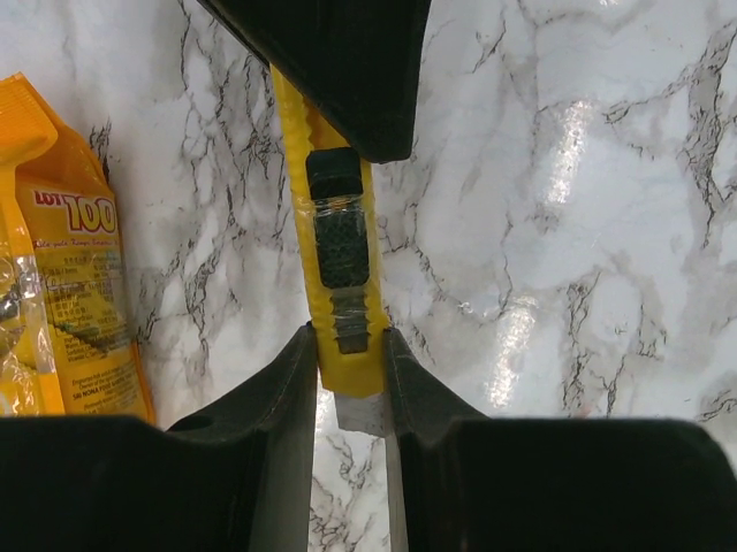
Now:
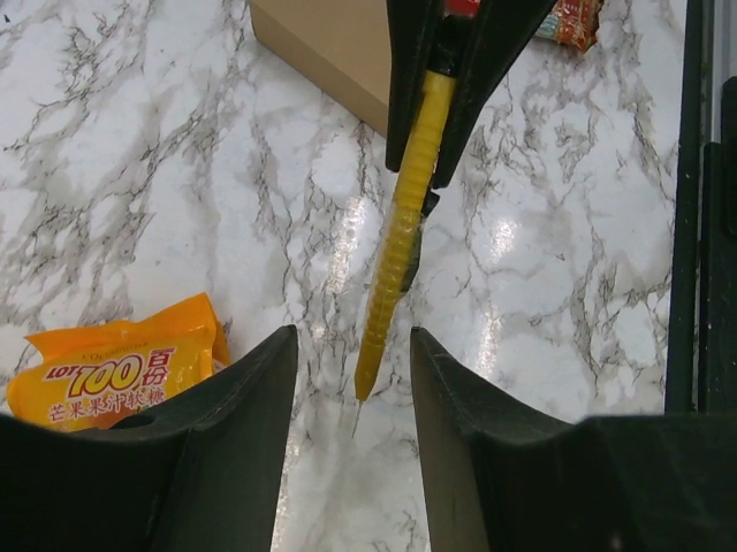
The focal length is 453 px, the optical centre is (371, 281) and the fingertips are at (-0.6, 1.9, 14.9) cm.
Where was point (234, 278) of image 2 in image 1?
[104, 56]
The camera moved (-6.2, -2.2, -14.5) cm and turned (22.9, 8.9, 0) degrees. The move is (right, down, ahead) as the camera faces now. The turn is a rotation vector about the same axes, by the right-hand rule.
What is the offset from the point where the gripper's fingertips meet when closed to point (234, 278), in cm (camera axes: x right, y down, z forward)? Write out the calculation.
In image 1: (104, 56)
Lens distortion: small
Corrected for the turn = (104, 56) rotated by (-22.9, -8.9, 0) degrees = (36, 242)
Disparity in x = 36 - 234 = -198 px
Pixels from centre = 36 - 371 = -335 px
Depth = (focal length * move right - pixels from centre * move ahead) / disparity = (453 * (-6.2) - (-335) * (-14.5)) / (-198) = (-2808.6 - 4857.5) / (-198) = -7666.1 / (-198) = 38.7 cm
Right of the camera = (x - centre x) * depth / focal length = (234 - 371) * 38.7 / 453 = -11.7 cm
Down from the camera = (y - centre y) * depth / focal length = (278 - 281) * 38.7 / 453 = -0.3 cm
Offset = (right, down, depth) - fingertips = (-11.7, -0.3, 38.7) - (-0.6, 1.9, 14.9) = (-11.1, -2.2, 23.8) cm
Would closing now pinch that exact spot? no
